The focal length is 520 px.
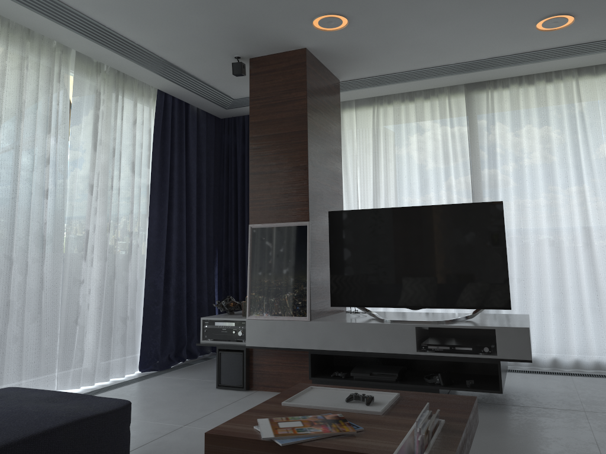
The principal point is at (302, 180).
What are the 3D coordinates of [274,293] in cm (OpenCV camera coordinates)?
(-21, 82, 381)

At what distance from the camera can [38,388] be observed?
355cm

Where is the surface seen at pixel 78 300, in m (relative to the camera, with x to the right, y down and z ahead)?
(-1.67, 0.89, 3.89)

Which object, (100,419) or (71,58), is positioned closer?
(100,419)

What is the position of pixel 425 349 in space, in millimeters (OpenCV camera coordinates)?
(780, 1077, 3322)

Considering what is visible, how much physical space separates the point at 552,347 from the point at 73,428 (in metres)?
3.85

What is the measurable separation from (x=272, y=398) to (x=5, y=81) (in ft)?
9.26

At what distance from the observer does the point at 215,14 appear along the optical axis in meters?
3.49

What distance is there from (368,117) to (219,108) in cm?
157

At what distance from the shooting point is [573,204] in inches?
177

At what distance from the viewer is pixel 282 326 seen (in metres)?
3.72

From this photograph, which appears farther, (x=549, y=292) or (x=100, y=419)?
(x=549, y=292)

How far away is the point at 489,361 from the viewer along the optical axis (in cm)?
316

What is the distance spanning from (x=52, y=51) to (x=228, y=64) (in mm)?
1326

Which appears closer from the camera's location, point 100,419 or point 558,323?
point 100,419

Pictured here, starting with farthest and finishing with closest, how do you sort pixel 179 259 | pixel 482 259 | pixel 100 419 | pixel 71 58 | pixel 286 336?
pixel 179 259
pixel 71 58
pixel 286 336
pixel 482 259
pixel 100 419

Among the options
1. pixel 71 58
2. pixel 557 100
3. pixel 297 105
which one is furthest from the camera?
pixel 557 100

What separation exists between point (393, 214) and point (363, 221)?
0.23 metres

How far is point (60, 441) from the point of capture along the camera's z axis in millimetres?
1987

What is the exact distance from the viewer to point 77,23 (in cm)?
360

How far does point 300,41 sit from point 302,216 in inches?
51.7

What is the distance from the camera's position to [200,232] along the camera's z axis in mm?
5429

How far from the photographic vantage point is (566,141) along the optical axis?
15.0 ft
